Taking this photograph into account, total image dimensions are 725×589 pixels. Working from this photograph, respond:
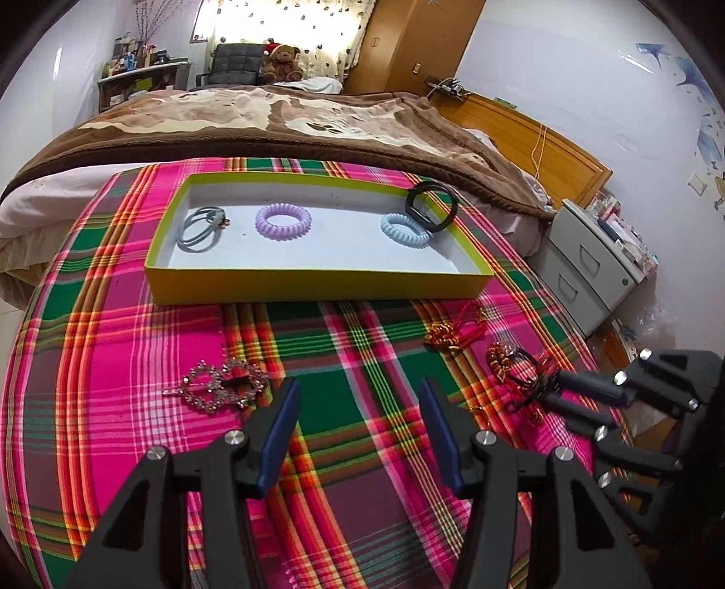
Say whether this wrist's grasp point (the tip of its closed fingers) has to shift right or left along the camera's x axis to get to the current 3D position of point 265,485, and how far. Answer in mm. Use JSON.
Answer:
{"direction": "left", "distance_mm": 26}

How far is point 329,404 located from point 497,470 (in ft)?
0.347

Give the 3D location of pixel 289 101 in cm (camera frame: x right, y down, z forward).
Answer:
(-35.0, -107.0, 109.2)

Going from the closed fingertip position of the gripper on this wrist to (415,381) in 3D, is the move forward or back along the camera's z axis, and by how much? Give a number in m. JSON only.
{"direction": "forward", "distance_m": 0.046}

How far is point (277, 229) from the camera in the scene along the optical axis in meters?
0.224

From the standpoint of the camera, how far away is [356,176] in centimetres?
36.9

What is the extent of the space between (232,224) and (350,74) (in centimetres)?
261.8

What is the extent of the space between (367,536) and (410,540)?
0.024 m

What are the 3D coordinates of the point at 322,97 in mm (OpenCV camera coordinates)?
(-219, -1298, 1315)

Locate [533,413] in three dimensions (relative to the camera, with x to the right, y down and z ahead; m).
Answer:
(0.140, 0.082, 0.180)

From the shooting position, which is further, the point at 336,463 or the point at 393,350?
the point at 393,350

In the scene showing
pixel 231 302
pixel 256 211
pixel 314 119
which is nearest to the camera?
pixel 231 302

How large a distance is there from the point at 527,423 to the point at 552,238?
906mm

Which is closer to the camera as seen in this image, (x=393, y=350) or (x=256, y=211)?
(x=393, y=350)

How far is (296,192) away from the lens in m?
0.270

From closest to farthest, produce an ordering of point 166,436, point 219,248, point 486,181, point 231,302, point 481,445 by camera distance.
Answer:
point 481,445 < point 166,436 < point 231,302 < point 219,248 < point 486,181

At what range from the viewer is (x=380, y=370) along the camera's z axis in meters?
0.175

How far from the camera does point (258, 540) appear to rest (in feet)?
0.298

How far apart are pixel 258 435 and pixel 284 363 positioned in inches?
3.22

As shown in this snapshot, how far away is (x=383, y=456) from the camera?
0.138 meters

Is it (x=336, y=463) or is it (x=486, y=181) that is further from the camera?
(x=486, y=181)

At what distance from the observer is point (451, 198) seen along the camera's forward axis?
26.6 cm

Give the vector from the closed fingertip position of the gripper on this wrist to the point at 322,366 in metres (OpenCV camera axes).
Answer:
(-0.022, -0.002, 0.034)

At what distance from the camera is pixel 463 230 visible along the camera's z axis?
351 mm

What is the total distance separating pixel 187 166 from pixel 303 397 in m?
0.333

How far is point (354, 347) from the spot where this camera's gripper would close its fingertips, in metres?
0.052

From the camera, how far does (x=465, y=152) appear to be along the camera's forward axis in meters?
0.977
